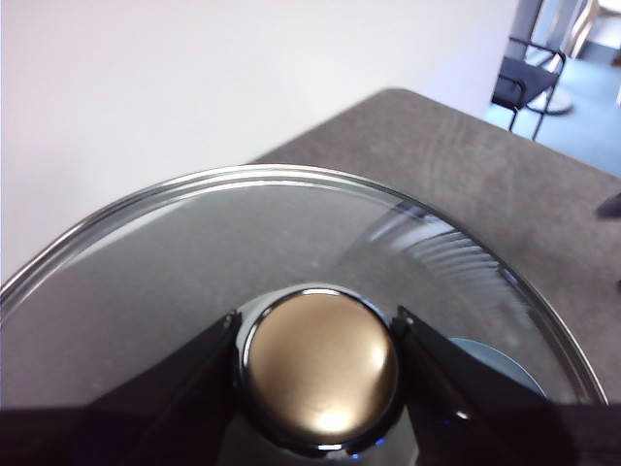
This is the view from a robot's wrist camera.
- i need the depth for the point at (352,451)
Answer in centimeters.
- Roughly 9.4 cm from the viewpoint.
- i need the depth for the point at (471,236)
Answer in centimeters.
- Roughly 21.2 cm from the viewpoint.
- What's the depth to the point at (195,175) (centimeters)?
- Looks like 21.0 cm.
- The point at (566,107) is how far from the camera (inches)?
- Somewhere near 100.9 in.
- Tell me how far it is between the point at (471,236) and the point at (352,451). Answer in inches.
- approx 5.6 in
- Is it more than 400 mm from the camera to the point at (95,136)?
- Yes
